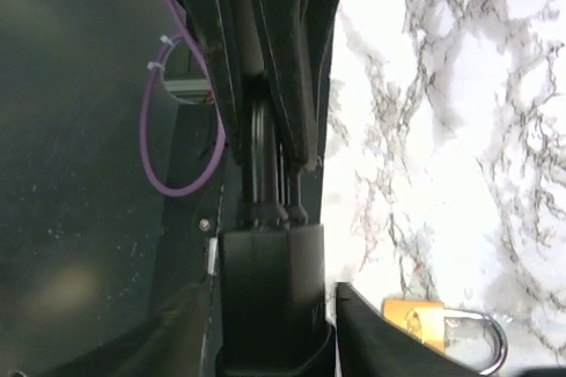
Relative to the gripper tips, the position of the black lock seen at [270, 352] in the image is lower.
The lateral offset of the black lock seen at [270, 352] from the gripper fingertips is 0.2 cm to the right.
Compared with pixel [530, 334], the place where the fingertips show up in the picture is higher.
